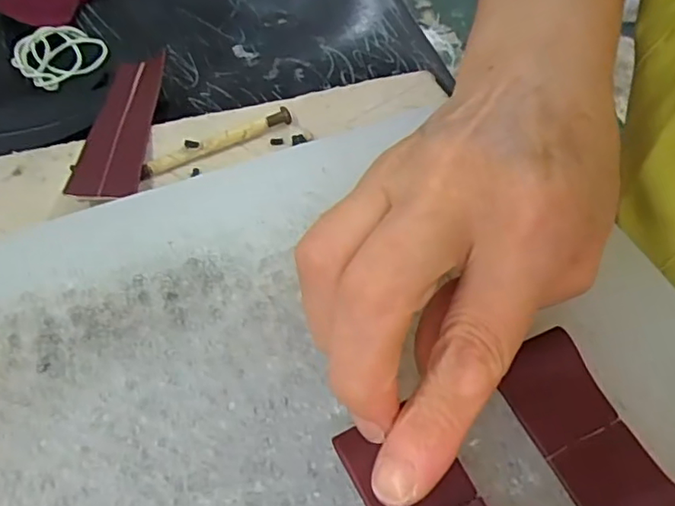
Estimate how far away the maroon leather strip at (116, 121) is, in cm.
27.5
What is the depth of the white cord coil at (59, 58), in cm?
31.5
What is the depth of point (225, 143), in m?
0.247
